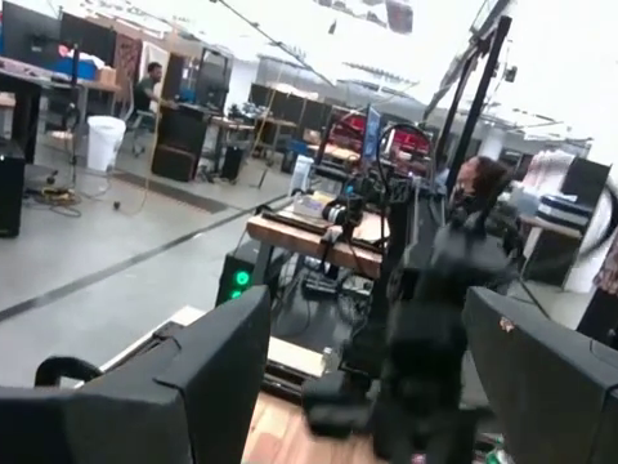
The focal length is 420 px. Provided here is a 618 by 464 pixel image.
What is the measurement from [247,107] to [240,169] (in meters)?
0.90

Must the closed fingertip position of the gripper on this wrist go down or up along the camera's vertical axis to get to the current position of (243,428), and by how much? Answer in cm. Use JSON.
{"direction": "down", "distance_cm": 2.1}

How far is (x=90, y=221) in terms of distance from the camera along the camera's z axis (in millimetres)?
3710

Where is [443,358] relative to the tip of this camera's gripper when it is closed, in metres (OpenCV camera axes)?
(0.083, 0.074, 0.194)

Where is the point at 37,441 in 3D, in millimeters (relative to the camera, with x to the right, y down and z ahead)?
(-23, 18, 37)

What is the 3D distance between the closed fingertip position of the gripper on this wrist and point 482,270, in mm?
249

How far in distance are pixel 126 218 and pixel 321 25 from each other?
10.581 feet

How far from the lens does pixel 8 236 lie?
304.8 cm

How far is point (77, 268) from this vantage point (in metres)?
2.87

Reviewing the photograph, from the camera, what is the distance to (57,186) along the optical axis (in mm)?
4129

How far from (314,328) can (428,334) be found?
90.25 inches

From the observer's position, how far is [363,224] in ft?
7.21

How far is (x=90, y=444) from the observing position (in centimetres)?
4.0

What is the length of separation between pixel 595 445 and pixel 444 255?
0.29 metres

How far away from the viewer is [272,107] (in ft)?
18.48

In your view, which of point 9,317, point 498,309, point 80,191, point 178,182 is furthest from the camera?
point 178,182

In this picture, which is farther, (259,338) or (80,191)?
(80,191)

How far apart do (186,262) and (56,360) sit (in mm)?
2849

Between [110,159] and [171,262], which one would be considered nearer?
[171,262]

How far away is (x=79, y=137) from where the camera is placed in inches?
195.72

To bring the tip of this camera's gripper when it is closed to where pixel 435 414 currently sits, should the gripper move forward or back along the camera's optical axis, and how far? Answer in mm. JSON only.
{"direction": "forward", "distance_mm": 185}

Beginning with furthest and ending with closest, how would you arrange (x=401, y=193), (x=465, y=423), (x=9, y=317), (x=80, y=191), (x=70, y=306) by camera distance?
1. (x=80, y=191)
2. (x=70, y=306)
3. (x=9, y=317)
4. (x=401, y=193)
5. (x=465, y=423)

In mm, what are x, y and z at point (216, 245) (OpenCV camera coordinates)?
(-849, 126, 3933)

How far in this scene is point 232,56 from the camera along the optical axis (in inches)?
216.35

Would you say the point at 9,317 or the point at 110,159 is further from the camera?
the point at 110,159

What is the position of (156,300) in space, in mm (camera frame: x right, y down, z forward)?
(-972, 441, 2723)

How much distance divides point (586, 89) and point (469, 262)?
16.193 feet
